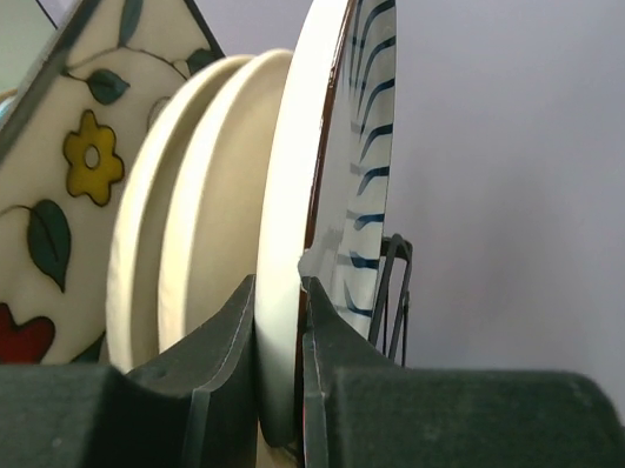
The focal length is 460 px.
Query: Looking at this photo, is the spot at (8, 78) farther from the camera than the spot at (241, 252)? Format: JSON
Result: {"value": true}
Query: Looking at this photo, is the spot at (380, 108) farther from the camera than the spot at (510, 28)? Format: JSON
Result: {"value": false}
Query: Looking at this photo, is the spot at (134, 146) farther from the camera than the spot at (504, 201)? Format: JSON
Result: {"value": false}
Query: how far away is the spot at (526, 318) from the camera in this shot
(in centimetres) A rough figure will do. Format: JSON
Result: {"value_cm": 45}
